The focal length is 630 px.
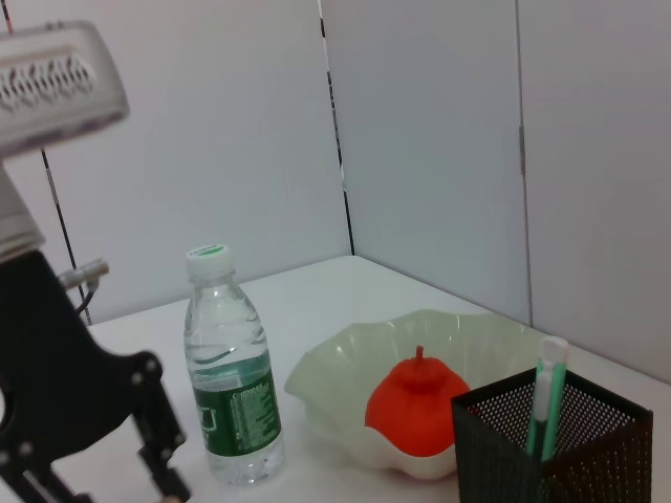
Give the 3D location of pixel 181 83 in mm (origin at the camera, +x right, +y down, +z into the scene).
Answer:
(-213, -225, 845)

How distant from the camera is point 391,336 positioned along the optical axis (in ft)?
1.95

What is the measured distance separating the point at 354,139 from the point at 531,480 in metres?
0.68

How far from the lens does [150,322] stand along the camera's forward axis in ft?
2.75

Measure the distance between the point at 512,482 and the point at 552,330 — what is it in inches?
14.14

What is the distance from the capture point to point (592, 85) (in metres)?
0.52

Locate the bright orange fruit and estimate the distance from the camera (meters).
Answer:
(416, 408), 0.451 meters

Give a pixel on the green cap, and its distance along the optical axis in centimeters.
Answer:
[211,265], 43.9 centimeters

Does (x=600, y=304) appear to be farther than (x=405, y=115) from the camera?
No

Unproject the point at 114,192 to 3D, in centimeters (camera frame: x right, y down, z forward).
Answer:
(-30.0, -8.0, 84.1)

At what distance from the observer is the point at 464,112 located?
0.68m

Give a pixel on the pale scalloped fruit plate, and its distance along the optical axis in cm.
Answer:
[346,368], 57.1 cm

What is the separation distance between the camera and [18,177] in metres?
0.79

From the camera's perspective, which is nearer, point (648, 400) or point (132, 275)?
point (648, 400)

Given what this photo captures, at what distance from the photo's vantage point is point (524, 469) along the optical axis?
0.29m

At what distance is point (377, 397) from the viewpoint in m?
0.47

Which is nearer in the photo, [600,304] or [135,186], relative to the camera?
[600,304]

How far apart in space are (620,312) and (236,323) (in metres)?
0.33

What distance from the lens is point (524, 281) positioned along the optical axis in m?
0.66

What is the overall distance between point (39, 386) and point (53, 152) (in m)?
0.59
